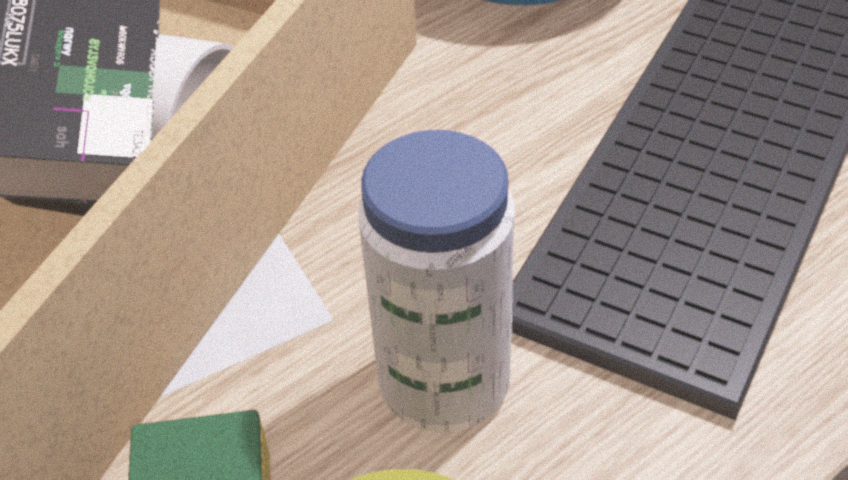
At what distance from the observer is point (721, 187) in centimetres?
63.3

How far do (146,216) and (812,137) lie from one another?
1.243ft

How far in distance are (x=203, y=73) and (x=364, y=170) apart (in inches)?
9.64

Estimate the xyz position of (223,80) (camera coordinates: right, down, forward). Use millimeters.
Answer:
(-97, -77, 552)

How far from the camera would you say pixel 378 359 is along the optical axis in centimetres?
53.7

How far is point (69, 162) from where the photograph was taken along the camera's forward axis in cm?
54.4

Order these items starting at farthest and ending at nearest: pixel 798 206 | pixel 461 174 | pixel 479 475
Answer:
pixel 798 206, pixel 479 475, pixel 461 174

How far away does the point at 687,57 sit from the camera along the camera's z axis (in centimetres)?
71.0

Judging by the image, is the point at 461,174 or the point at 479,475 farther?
the point at 479,475

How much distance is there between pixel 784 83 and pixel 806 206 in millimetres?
100

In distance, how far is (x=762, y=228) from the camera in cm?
61.2

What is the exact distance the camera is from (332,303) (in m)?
0.611

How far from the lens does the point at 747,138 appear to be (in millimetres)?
659

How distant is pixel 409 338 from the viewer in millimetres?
498

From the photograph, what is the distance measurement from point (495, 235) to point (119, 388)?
199 millimetres

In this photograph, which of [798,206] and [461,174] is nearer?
[461,174]

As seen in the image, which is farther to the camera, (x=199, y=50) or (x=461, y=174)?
(x=199, y=50)

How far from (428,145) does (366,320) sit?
0.152 m

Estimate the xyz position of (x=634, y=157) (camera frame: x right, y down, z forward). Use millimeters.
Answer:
(120, -47, 652)

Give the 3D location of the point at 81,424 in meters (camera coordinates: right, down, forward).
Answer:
(-0.154, 0.083, 0.515)

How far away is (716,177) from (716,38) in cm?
12.5

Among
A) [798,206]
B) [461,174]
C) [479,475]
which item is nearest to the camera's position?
[461,174]

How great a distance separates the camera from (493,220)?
0.458 m
